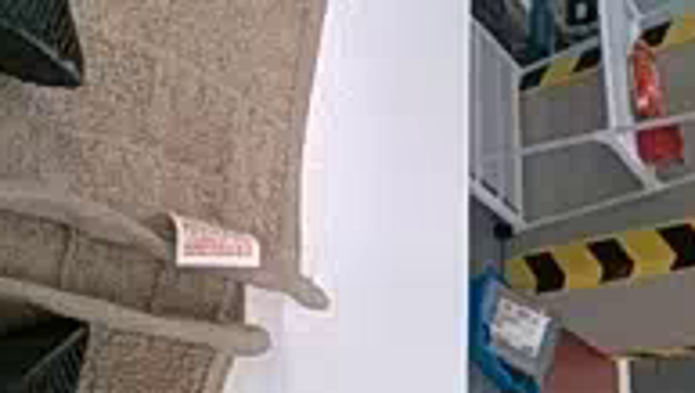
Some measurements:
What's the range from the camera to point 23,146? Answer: Point 23,146 sits about 20.5 cm away.
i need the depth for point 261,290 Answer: Depth: 26.5 cm.
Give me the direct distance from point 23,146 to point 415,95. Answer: I get 21.3 cm.
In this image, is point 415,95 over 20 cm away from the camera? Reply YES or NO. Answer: YES
